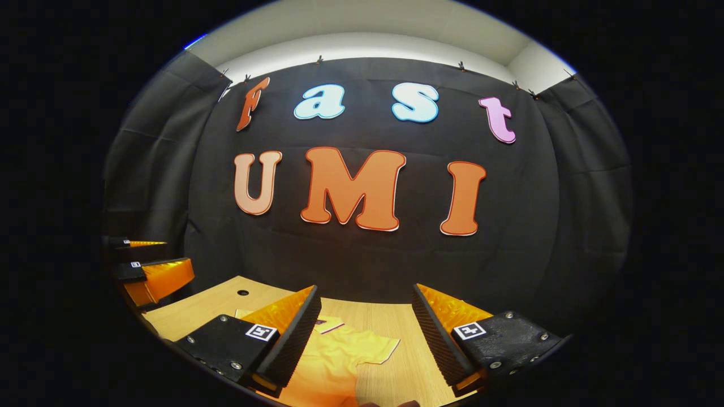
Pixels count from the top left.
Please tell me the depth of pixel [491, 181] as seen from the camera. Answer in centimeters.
I'd estimate 53.9 centimeters.
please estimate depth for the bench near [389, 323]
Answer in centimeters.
I'd say 49.2 centimeters.
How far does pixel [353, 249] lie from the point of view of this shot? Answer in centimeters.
Estimated at 62.0 centimeters.
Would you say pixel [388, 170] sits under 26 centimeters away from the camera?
no
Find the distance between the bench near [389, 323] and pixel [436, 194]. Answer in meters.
I get 0.522 meters.
